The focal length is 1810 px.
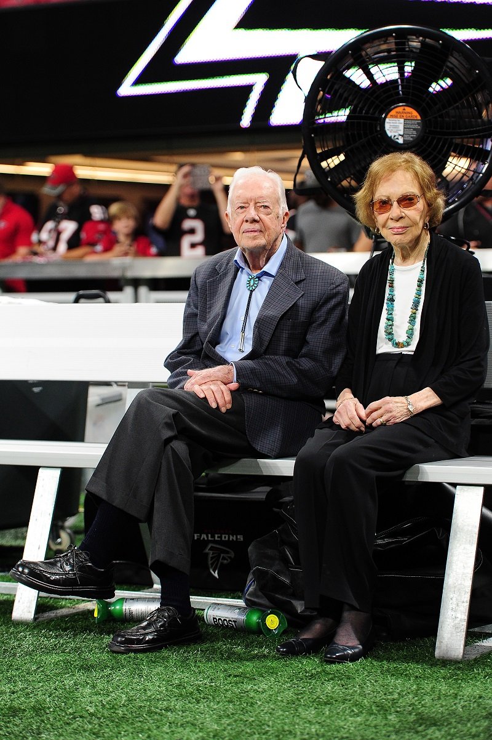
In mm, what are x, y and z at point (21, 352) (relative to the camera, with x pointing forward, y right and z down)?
(6809, -847, -66)

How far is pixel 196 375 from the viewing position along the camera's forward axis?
573 centimetres

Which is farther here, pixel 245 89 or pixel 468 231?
pixel 245 89

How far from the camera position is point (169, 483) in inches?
199

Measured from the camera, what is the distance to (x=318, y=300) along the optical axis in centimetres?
575

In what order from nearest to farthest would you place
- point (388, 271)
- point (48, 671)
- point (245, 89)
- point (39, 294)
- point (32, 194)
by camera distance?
point (48, 671) < point (388, 271) < point (39, 294) < point (245, 89) < point (32, 194)

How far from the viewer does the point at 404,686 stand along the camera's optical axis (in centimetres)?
424

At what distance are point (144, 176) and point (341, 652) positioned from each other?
57.3ft

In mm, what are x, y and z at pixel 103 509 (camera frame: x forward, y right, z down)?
(5141, -405, 396)

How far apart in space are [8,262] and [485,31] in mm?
4936

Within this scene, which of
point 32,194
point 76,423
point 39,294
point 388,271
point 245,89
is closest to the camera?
point 388,271

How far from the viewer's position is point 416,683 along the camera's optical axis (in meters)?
4.29

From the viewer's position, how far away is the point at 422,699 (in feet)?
13.4

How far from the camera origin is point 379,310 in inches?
217

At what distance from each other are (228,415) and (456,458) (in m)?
0.72

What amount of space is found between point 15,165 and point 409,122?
16881mm

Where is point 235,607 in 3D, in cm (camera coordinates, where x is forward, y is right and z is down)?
(529, -3, 70)

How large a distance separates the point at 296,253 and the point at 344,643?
177 cm

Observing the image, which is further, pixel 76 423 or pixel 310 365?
pixel 76 423

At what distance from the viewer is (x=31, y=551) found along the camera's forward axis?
5.57 meters

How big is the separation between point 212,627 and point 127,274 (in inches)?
266

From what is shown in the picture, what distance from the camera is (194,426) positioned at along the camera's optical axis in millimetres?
5238
